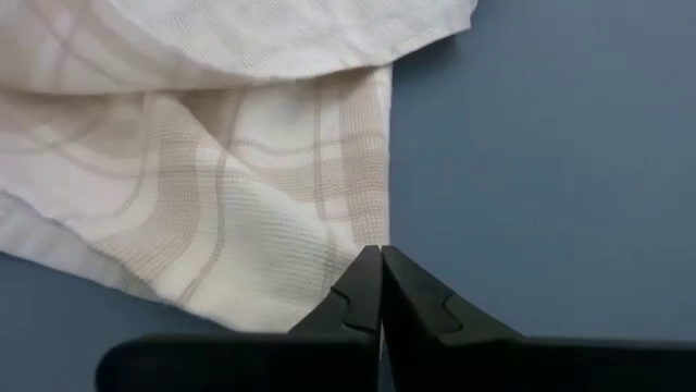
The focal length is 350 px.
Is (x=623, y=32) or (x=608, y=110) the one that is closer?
(x=608, y=110)

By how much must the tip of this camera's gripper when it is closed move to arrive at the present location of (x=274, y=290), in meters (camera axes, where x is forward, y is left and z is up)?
(0.006, 0.035, -0.011)

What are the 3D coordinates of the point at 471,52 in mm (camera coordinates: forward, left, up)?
(216, -74, 89)

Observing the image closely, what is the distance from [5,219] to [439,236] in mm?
157

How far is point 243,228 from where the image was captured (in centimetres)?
12.0

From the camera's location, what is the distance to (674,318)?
0.379 ft

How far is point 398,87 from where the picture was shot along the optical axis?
192 millimetres

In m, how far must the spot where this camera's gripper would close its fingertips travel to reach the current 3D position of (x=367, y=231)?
0.022

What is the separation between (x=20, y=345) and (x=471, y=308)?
0.133 metres

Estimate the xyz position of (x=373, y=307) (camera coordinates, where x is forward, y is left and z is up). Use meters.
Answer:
(0.067, -0.004, -0.021)

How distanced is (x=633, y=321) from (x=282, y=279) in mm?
116

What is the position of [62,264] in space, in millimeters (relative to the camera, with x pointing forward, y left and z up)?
(121, 100, -23)

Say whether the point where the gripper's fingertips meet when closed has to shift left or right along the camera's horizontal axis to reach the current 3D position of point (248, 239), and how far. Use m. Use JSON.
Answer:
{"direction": "left", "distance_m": 0.045}

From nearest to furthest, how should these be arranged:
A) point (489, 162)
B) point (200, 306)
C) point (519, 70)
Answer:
point (200, 306) → point (489, 162) → point (519, 70)

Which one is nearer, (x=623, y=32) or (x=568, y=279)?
(x=568, y=279)

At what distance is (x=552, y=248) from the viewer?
0.131m

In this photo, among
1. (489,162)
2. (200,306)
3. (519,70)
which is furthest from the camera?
(519,70)

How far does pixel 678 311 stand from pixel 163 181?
18.4cm

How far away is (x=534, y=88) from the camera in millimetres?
194

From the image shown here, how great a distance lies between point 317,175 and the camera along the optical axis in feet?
0.470

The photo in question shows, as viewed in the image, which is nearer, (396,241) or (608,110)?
(396,241)

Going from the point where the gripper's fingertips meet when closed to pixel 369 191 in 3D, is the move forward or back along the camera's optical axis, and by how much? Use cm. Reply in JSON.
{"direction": "forward", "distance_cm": 2.9}

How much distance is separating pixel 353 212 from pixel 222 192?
0.048 metres

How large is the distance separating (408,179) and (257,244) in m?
0.069

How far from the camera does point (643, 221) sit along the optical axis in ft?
0.457

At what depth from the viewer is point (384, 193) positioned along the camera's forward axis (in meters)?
0.138

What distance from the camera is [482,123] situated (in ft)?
0.572
